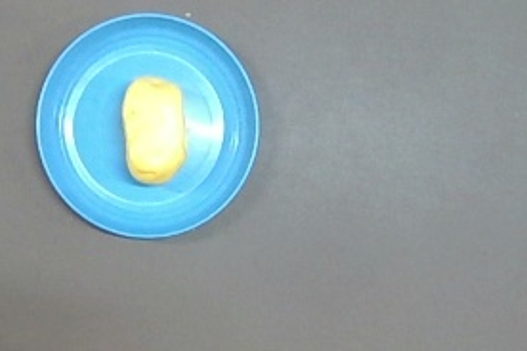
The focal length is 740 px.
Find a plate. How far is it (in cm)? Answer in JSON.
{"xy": [81, 136], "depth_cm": 67.1}
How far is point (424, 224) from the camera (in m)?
0.685
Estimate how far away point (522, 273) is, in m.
0.689
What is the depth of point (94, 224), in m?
0.670
